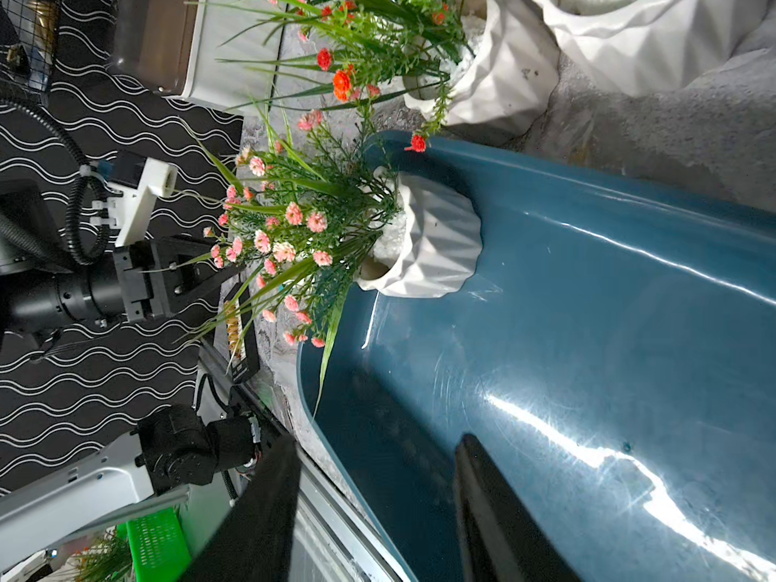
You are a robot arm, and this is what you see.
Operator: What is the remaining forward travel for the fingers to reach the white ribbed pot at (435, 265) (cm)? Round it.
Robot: ~17 centimetres
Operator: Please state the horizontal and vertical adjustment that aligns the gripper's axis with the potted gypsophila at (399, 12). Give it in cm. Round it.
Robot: Right by 1 centimetre / up by 11 centimetres
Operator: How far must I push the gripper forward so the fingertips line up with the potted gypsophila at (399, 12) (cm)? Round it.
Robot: ~15 centimetres
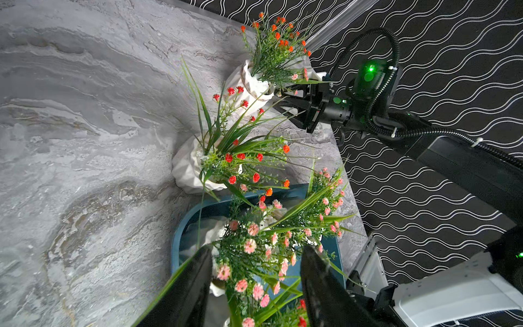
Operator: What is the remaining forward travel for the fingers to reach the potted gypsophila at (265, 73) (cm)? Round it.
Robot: ~31 centimetres
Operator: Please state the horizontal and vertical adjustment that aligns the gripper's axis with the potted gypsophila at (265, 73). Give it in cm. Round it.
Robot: Right by 2 centimetres / up by 6 centimetres
